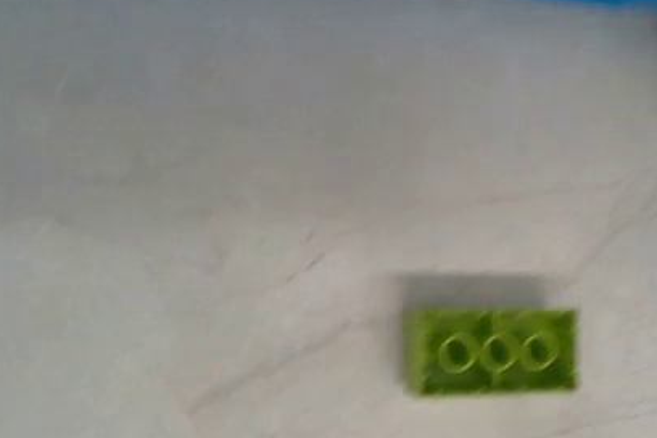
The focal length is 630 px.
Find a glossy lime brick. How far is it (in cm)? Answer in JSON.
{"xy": [464, 351], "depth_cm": 23.2}
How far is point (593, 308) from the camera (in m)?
0.268
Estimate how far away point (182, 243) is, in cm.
22.7
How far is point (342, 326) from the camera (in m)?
0.240
